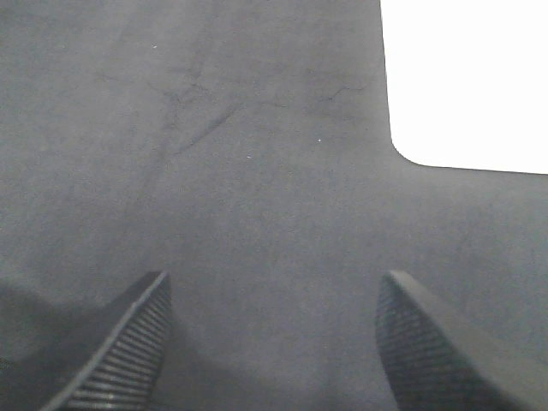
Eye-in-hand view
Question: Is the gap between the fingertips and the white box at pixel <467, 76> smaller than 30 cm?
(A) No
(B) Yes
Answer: A

